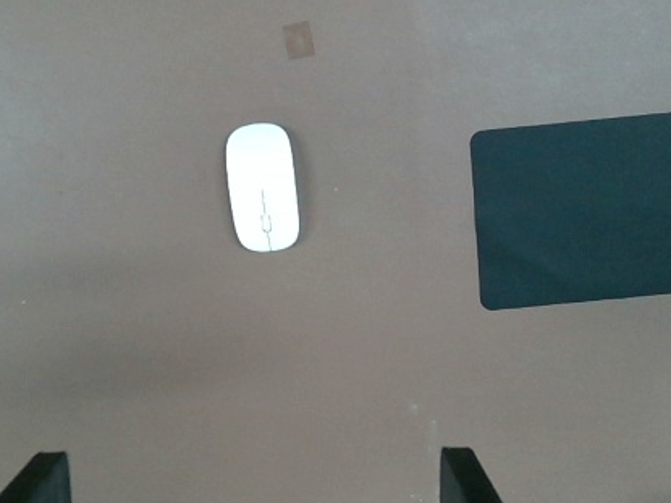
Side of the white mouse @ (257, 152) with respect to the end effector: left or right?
left

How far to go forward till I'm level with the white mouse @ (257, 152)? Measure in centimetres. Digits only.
39.0

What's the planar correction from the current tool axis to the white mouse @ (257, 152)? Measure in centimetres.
left: 2.5, up: 9.0

